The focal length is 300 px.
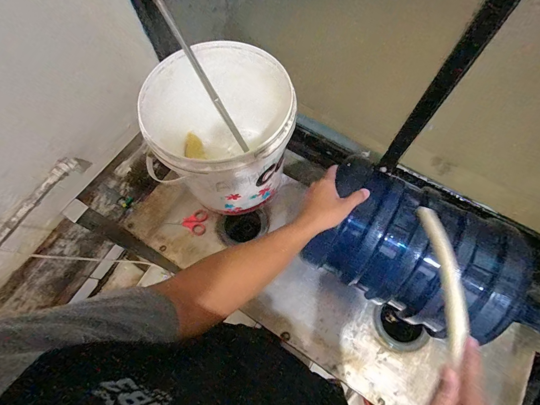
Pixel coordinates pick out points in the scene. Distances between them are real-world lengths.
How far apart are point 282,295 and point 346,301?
153mm

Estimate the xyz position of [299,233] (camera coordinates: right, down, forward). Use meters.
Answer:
(0.048, 0.049, 0.482)

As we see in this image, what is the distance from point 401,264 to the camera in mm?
523

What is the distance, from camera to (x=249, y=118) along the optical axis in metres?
0.848

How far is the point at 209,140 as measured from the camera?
85.4cm

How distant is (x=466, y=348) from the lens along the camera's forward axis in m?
0.344

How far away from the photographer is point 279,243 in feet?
1.537

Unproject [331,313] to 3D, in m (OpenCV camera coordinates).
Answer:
(0.145, 0.261, 0.713)

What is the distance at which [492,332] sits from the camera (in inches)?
19.16

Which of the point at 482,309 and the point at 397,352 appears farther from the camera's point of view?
the point at 397,352

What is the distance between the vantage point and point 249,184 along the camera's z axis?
0.643 m

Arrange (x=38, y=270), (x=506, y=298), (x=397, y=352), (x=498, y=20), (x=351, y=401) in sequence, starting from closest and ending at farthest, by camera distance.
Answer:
(x=498, y=20) → (x=506, y=298) → (x=397, y=352) → (x=38, y=270) → (x=351, y=401)

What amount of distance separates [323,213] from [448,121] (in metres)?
0.788

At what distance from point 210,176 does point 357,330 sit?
1.585 ft

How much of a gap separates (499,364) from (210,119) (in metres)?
0.905

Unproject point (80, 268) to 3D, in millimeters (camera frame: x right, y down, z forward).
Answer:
(-762, 262, 1213)

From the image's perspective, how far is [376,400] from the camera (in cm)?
64.9

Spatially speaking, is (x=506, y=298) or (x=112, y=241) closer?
(x=506, y=298)

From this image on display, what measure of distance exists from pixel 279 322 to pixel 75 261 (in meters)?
0.917

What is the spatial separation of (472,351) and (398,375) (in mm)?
388

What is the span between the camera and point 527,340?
66.7 centimetres

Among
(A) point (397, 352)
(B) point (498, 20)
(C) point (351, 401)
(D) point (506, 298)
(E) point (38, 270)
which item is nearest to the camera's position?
(B) point (498, 20)

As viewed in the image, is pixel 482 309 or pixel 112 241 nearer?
pixel 482 309
